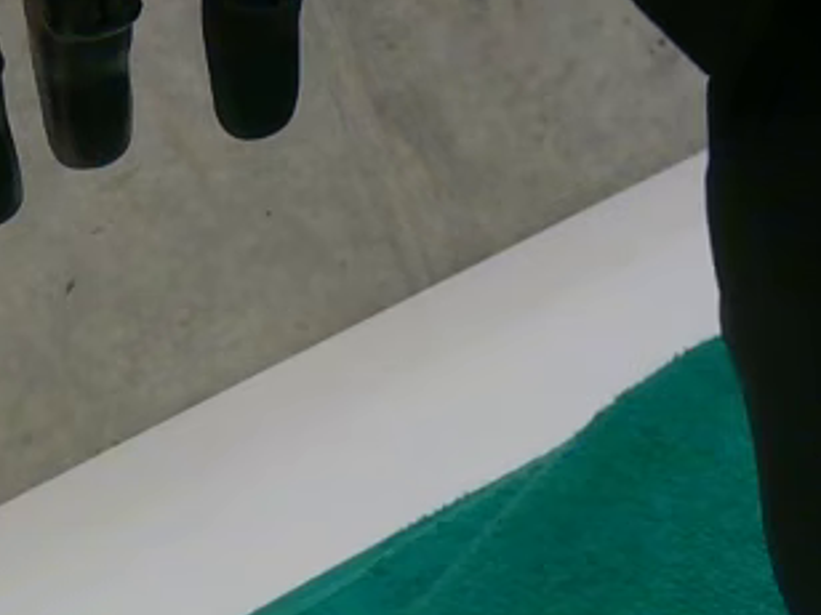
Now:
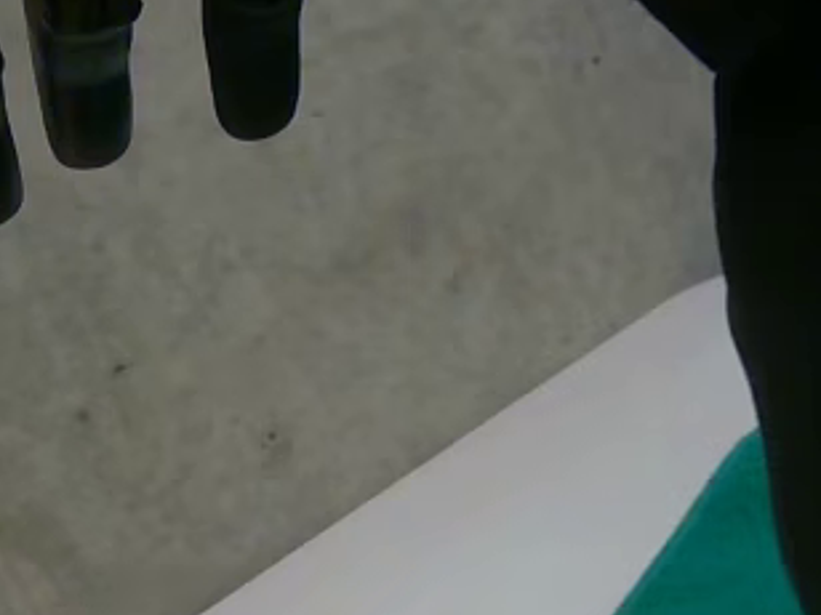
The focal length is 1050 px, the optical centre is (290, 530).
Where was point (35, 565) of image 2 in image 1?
[413, 147]
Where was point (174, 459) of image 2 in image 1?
[560, 54]
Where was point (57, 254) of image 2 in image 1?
out of view
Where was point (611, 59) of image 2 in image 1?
out of view
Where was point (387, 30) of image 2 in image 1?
out of view
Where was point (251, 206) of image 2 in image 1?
out of view
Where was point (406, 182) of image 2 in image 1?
out of view
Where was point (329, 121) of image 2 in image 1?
out of view
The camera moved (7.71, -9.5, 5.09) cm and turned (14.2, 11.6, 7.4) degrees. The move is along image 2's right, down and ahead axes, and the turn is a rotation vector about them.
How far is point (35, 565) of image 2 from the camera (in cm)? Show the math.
Same point in image 1: (413, 147)
Lens distortion: small
With the camera's turn undone = (413, 147) rotated by (-14.2, -11.6, -7.4) degrees = (167, 424)
Parallax in y = 424 - 565 = -141 px
Pixels from centre = 424 - 530 = -106 px
Depth = (focal length * move down - pixels from centre * move ahead) / parallax = (1050 * (-9.5) - (-106) * 5.09) / (-141) = (-9975 - (-539.54)) / (-141) = -9435.46 / (-141) = 66.9 cm
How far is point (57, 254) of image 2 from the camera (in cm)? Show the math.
Same point in image 1: out of view, so can't triangulate
Estimated depth: about 66.3 cm
